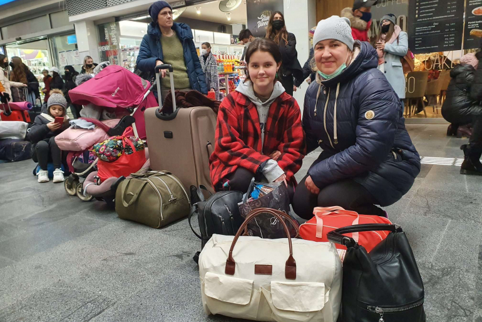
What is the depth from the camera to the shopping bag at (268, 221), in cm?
172.5
